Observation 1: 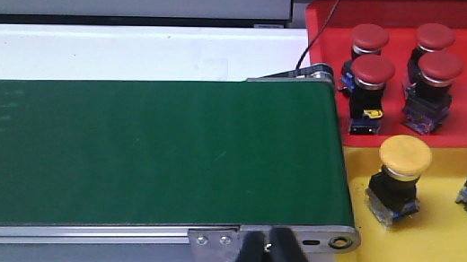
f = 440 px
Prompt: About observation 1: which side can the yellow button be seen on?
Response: Right.

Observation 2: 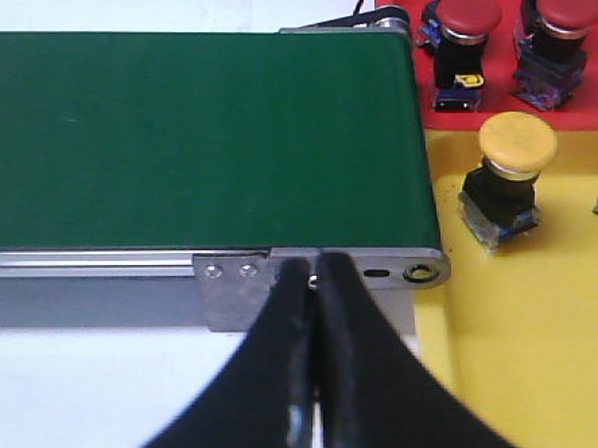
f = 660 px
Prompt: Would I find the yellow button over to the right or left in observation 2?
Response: Right.

